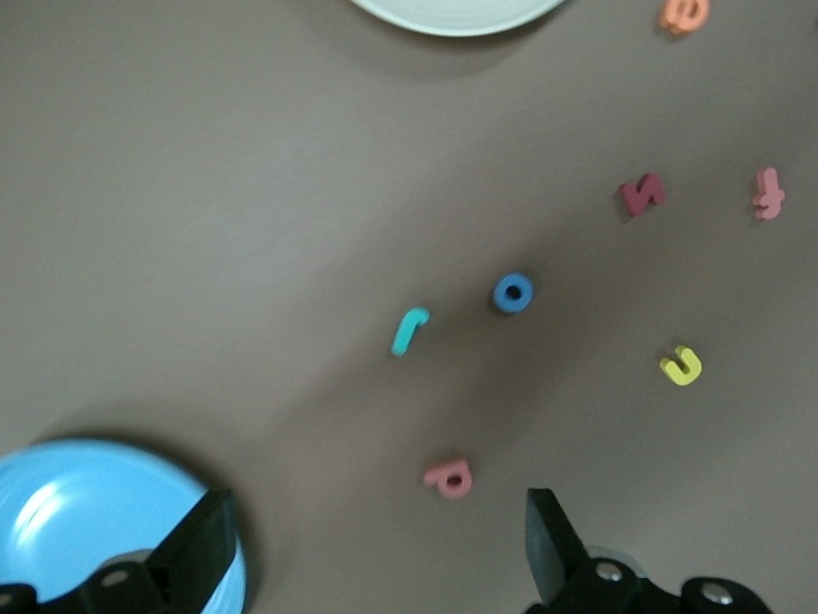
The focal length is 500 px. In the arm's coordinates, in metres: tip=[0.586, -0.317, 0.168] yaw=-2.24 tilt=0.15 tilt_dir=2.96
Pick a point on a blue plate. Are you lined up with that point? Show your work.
Blue plate: pixel (83, 502)
Going straight down, the gripper lands at: (379, 349)
Error right in the picture: about -0.203 m
Error up in the picture: about -0.097 m
Picture right, in the arm's axes = (cos(yaw), sin(yaw)) = (cos(-2.24), sin(-2.24)) = (-0.620, -0.784)
Picture up, in the arm's axes = (-sin(yaw), cos(yaw)) = (0.784, -0.620)
Move = error right * picture right + error up * picture up = -0.203 * (-0.620, -0.784) + (-0.097) * (0.784, -0.620) = (0.050, 0.219) m
New position = tip + move = (0.586, -0.317) + (0.050, 0.219) = (0.636, -0.098) m
Length of the move = sqrt(0.050^2 + 0.219^2) = 0.225 m
Lined up (within 0.02 m)? 0.225 >= 0.02, so no
